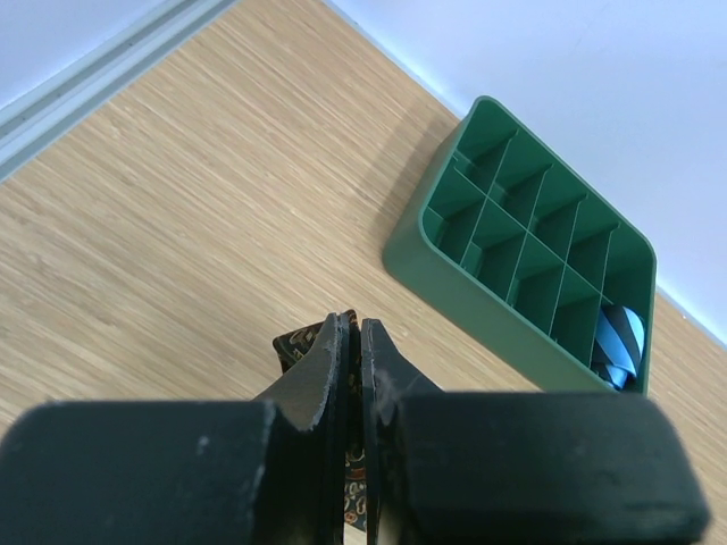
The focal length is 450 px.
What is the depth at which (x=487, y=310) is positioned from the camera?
16.43 inches

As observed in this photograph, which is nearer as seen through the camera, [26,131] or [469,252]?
[26,131]

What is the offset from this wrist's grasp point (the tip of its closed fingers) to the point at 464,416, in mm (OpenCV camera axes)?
(11, -8, -116)

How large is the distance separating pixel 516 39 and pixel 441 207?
22.4cm

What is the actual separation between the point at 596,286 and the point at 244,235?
1.293 ft

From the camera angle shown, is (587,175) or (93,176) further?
(587,175)

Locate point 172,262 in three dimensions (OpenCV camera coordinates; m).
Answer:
(-0.154, -0.010, 0.355)

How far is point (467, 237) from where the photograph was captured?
0.44m

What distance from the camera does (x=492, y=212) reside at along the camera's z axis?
1.547ft

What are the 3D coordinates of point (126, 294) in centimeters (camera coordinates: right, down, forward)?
(-17.8, 1.5, 33.1)

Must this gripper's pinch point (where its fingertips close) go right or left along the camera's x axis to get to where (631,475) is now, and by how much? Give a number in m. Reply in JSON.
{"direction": "right", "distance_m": 0.022}

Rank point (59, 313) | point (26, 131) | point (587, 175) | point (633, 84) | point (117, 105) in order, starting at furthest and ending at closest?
point (587, 175) → point (633, 84) → point (117, 105) → point (26, 131) → point (59, 313)

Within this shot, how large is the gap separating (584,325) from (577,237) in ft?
0.47

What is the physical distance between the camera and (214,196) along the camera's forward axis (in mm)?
391

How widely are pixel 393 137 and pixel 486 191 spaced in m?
0.13

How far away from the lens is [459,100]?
1.989 ft

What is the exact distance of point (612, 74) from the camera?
0.51 meters

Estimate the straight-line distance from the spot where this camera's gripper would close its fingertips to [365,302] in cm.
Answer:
27.9

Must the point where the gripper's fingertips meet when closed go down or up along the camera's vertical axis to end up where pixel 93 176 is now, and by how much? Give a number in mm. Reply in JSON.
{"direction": "up", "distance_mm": 96}

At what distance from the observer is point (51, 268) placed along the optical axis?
31.4 cm

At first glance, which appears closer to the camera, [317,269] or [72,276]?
[72,276]

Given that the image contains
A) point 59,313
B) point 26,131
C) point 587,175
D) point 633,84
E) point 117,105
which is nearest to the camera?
point 59,313

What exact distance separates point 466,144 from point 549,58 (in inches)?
5.32

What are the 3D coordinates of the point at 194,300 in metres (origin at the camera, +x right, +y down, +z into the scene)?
(-0.135, 0.020, 0.353)

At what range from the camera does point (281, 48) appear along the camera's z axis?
1.608 ft

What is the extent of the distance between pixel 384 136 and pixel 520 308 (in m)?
0.25

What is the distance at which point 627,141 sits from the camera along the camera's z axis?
1.823ft
